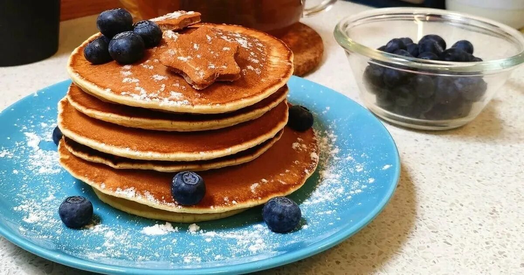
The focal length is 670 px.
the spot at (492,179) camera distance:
0.328 m.
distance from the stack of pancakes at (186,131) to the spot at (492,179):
0.156 m.
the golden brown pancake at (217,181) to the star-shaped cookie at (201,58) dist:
0.052 m.
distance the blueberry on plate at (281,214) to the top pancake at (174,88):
0.067 m.
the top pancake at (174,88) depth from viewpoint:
0.272 m.
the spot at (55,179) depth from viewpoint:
0.294 m.
